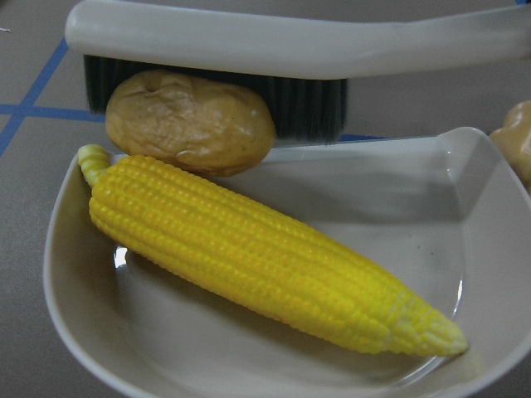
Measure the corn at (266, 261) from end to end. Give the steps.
Physical size ≈ 18.6 cm
Endpoints: (93, 183), (463, 350)
Size in pixels = √((463 - 93)² + (350 - 183)²) = 406 px
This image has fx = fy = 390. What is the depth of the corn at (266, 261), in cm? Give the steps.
Depth = focal length · physical size / size in pixels = 390 · 18.6 / 406 = 17.9 cm
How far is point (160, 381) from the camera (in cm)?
17.6
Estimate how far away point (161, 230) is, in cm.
17.4
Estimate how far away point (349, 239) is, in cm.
22.1
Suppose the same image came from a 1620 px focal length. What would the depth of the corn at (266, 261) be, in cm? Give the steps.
Depth = focal length · physical size / size in pixels = 1620 · 18.6 / 406 = 74.2 cm
